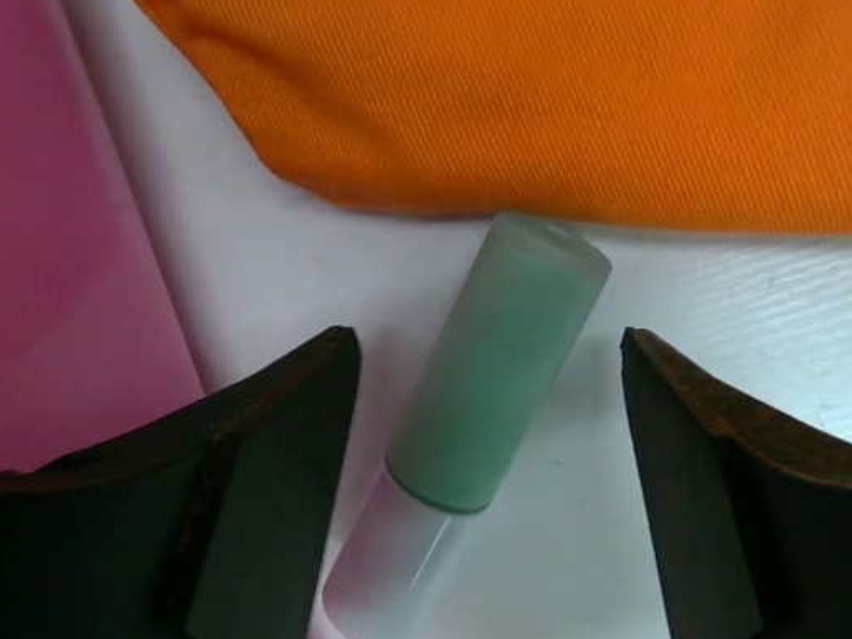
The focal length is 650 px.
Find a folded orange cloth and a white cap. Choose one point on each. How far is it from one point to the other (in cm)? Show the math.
Folded orange cloth: at (610, 32), depth ≈ 13.4 cm
White cap: at (388, 567), depth ≈ 16.2 cm
Difference in the image plane ≈ 13.4 cm
Depth difference = 16.2 - 13.4 = 2.8 cm
Total distance = √(difference in the image plane² + depth difference²) = √(13.4² + 2.8²) = 13.7 cm
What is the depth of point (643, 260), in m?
0.169
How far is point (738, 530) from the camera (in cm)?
7.2
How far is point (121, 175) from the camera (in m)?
0.173
